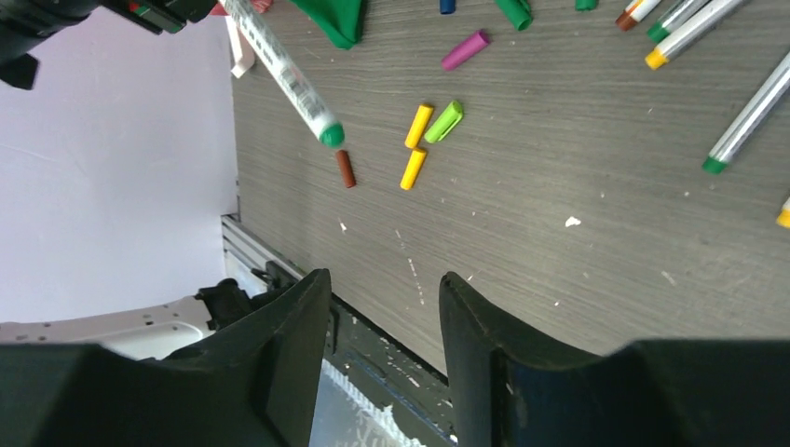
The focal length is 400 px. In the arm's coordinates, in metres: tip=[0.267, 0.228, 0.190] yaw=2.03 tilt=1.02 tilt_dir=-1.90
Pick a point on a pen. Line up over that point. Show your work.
Pen: at (761, 111)
Where the gripper would land: (589, 216)
Error right in the image: about 0.077 m
Error up in the image: about 0.063 m
Image right, in the arm's axes = (cos(yaw), sin(yaw)) = (cos(2.03), sin(2.03)) = (-0.443, 0.896)
Image up, in the arm's axes = (-sin(yaw), cos(yaw)) = (-0.896, -0.443)
Move = error right * image right + error up * image up = 0.077 * (-0.443, 0.896) + 0.063 * (-0.896, -0.443) = (-0.091, 0.041) m
Goal = tip + move = (0.267, 0.228) + (-0.091, 0.041) = (0.176, 0.269) m
Distance to move = sqrt((-0.091)^2 + 0.041^2) = 0.100 m
Lined up to begin with (within 0.02 m)? 0.100 >= 0.02, so no
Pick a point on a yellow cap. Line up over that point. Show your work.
Yellow cap: at (654, 60)
Where the gripper would land: (589, 216)
Error right in the image: about 0.031 m
Error up in the image: about 0.092 m
Image right, in the arm's axes = (cos(yaw), sin(yaw)) = (cos(2.03), sin(2.03)) = (-0.443, 0.896)
Image up, in the arm's axes = (-sin(yaw), cos(yaw)) = (-0.896, -0.443)
Move = error right * image right + error up * image up = 0.031 * (-0.443, 0.896) + 0.092 * (-0.896, -0.443) = (-0.096, -0.013) m
Goal = tip + move = (0.267, 0.228) + (-0.096, -0.013) = (0.171, 0.215) m
Distance to move = sqrt((-0.096)^2 + (-0.013)^2) = 0.097 m
Lined up to begin with (within 0.02 m)? 0.097 >= 0.02, so no
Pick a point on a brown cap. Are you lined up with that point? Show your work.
Brown cap: at (626, 22)
Where the gripper would land: (589, 216)
Error right in the image: about 0.015 m
Error up in the image: about 0.113 m
Image right, in the arm's axes = (cos(yaw), sin(yaw)) = (cos(2.03), sin(2.03)) = (-0.443, 0.896)
Image up, in the arm's axes = (-sin(yaw), cos(yaw)) = (-0.896, -0.443)
Move = error right * image right + error up * image up = 0.015 * (-0.443, 0.896) + 0.113 * (-0.896, -0.443) = (-0.108, -0.037) m
Goal = tip + move = (0.267, 0.228) + (-0.108, -0.037) = (0.159, 0.191) m
Distance to move = sqrt((-0.108)^2 + (-0.037)^2) = 0.114 m
Lined up (within 0.02 m)? 0.114 >= 0.02, so no
